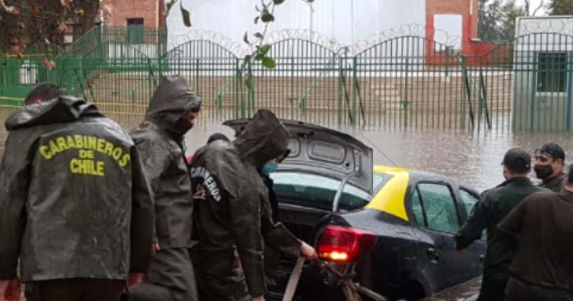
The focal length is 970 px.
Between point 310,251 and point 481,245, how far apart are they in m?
3.09

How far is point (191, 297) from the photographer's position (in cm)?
513

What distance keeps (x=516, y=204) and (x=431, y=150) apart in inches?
497

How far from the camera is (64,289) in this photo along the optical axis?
384cm

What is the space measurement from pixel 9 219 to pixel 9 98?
28.7 m

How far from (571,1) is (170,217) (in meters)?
44.9

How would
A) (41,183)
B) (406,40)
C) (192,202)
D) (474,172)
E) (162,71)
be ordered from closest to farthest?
(41,183) < (192,202) < (474,172) < (162,71) < (406,40)

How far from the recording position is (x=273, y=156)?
18.6ft

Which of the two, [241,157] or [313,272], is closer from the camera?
[241,157]

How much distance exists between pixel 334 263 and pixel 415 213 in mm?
1094

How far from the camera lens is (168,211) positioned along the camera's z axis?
5160mm

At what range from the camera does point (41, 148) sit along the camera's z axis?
382cm

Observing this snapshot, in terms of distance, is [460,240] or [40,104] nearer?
[40,104]

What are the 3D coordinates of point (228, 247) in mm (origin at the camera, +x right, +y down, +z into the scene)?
(-335, 565, 5629)

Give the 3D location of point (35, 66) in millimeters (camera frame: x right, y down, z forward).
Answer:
(-7614, -2548, 29305)

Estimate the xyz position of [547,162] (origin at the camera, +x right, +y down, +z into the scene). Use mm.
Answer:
(1975, 92, 7512)

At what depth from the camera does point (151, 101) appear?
5.41 meters

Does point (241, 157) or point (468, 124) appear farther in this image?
point (468, 124)

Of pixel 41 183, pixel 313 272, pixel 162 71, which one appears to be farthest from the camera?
pixel 162 71

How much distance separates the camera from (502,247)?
24.1 ft

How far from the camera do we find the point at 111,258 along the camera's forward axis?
3888mm

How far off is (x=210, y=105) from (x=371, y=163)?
20481 millimetres

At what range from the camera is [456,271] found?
8.12 meters
